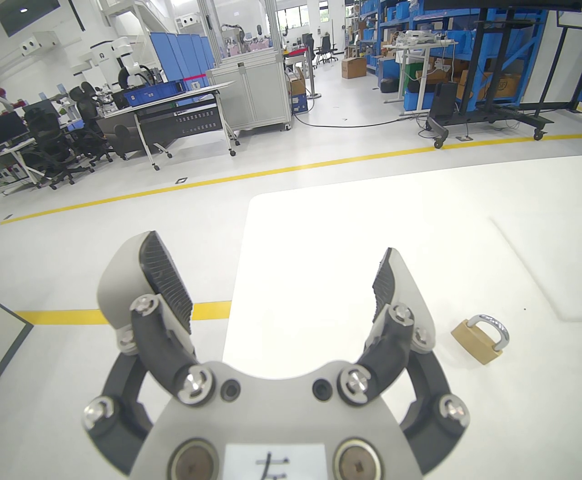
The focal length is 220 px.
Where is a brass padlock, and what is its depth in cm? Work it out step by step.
Location: (467, 334)
Edges: (467, 320), (500, 353)
Size in pixels = sqrt((500 - 467)^2 + (353 - 320)^2) = 47 px
Actual size: about 4.5 cm
Depth = focal length * actual size / size in pixels = 220 * 4.5 / 47 = 21.1 cm
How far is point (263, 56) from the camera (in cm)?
252.0
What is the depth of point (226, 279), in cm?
131.6
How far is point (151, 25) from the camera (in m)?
5.04
